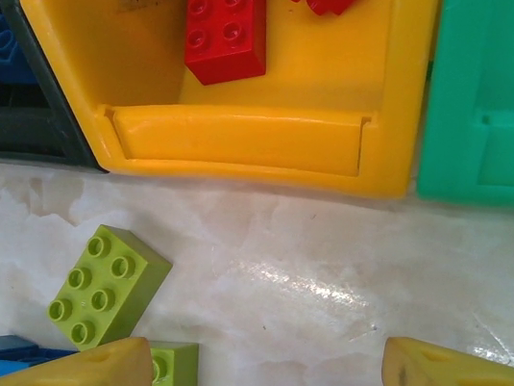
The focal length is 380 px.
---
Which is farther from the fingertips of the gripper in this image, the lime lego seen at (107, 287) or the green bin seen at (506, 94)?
the green bin
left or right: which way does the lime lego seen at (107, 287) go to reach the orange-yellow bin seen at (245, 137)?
right
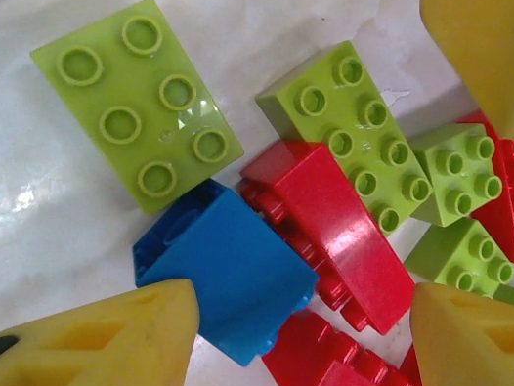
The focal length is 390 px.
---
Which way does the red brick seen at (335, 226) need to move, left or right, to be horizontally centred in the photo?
left
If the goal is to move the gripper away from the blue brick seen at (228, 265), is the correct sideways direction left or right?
right
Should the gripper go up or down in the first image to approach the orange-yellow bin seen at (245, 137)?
up
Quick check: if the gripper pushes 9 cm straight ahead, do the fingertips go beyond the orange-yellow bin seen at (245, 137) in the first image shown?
yes
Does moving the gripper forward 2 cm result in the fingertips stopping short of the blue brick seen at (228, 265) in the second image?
no
